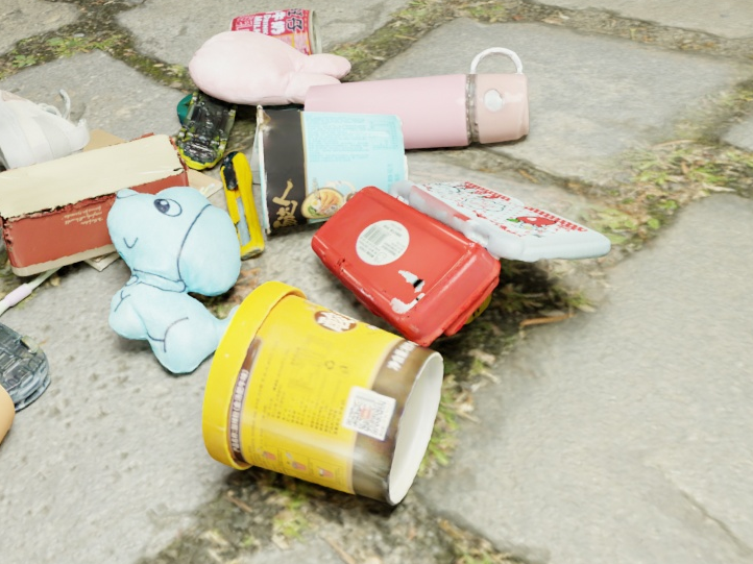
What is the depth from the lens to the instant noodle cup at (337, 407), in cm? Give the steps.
Edge pixels: (213, 358), (432, 431)
True size across the view ≈ 14.1 cm
Size in pixels = √((432 − 213)² + (431 − 358)²) = 231 px
Focal length ≈ 960 px
Depth = focal length × true size / size in pixels = 960 × 14.1 / 231 = 58.6 cm
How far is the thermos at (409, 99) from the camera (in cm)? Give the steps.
Edge pixels: (304, 108), (522, 64)
True size across the view ≈ 20.4 cm
Size in pixels = √((522 − 304)² + (108 − 64)²) = 222 px
Depth = focal length × true size / size in pixels = 960 × 20.4 / 222 = 88.2 cm
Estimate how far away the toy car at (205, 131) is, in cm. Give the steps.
Edge pixels: (202, 92), (202, 171)
True size across the view ≈ 7.9 cm
Size in pixels = 171 − 92 = 79 px
Depth = focal length × true size / size in pixels = 960 × 7.9 / 79 = 96.0 cm
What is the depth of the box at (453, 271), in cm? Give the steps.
Edge pixels: (311, 243), (610, 247)
True size across the view ≈ 21.2 cm
Size in pixels = √((610 − 311)² + (247 − 243)²) = 299 px
Depth = focal length × true size / size in pixels = 960 × 21.2 / 299 = 68.1 cm
